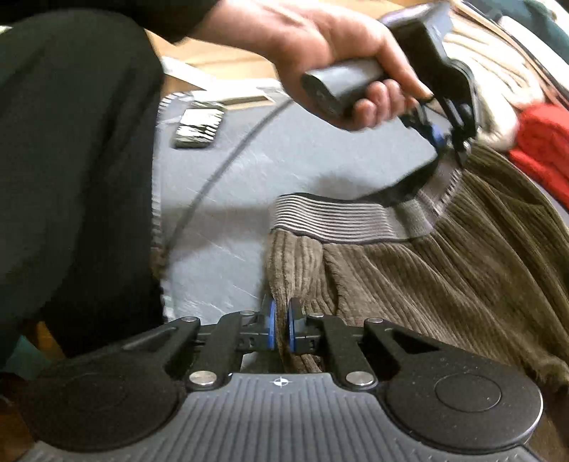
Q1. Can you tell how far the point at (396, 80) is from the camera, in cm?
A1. Roughly 19.0cm.

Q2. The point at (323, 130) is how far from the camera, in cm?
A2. Roughly 63.6cm.

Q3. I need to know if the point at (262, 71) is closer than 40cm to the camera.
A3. No.

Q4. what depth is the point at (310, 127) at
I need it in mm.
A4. Roughly 644mm.

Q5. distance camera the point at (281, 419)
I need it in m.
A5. Roughly 0.047m.

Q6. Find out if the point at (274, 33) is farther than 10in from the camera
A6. No.

